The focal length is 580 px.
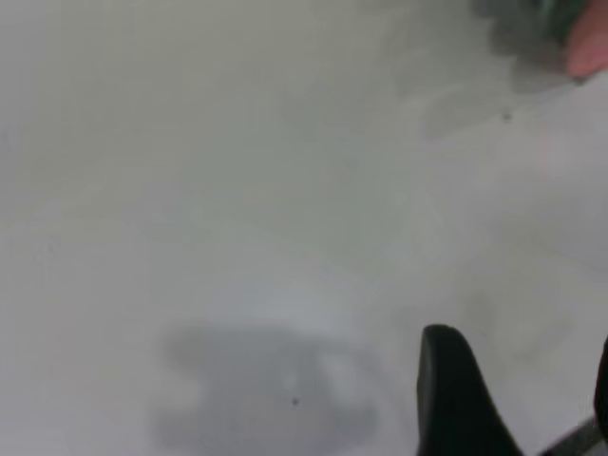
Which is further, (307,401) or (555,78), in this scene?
(555,78)

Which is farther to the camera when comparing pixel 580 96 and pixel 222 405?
pixel 580 96

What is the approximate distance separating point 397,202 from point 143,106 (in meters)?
0.220

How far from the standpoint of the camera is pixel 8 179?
0.451 meters

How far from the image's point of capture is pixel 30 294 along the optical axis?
43.9cm

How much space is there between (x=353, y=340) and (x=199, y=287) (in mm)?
128

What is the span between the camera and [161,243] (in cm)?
45.5

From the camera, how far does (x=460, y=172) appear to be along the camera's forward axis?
49.1 centimetres

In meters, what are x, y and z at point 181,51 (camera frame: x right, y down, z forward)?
(-0.106, -0.151, 0.482)

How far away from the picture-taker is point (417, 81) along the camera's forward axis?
49.9cm

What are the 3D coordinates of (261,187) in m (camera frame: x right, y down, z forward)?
(-0.040, -0.038, 0.471)

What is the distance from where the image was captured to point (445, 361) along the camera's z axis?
0.349ft

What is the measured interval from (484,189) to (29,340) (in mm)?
377

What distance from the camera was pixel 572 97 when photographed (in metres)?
0.512

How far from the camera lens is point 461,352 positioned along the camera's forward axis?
0.111 m

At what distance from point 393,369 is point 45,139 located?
0.327m

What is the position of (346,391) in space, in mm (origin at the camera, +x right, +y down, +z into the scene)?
(28, 122, 452)

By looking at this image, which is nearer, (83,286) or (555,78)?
(83,286)

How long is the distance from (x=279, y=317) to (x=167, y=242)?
0.106m

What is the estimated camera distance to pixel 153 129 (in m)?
0.469

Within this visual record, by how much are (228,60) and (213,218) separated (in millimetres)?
134
